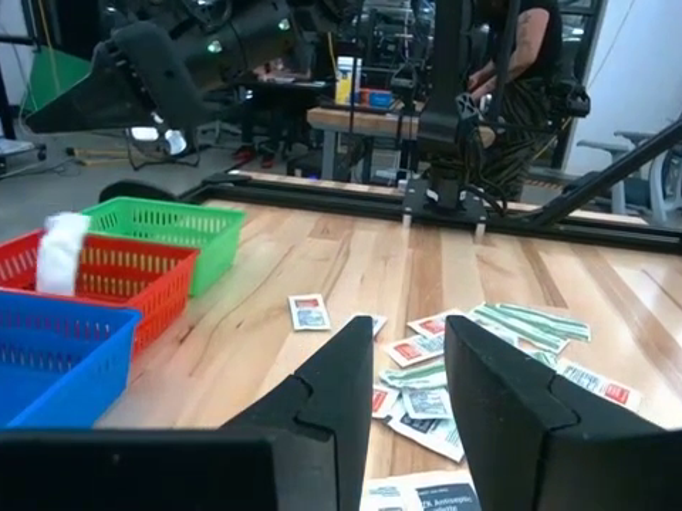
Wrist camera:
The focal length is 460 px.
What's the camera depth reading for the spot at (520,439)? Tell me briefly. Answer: 64 mm.
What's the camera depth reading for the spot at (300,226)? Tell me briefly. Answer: 646 mm.
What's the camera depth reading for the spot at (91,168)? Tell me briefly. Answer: 4038 mm.
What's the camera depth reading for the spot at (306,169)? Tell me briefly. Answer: 2576 mm.
